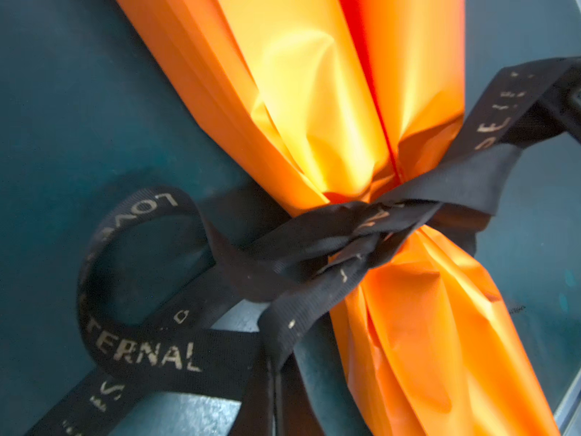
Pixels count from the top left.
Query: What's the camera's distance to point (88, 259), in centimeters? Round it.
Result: Roughly 10 cm
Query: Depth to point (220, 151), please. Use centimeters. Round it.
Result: Roughly 14 cm
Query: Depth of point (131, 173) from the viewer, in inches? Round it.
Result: Roughly 5 in
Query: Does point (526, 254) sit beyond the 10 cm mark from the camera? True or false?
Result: True
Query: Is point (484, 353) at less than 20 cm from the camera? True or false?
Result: True
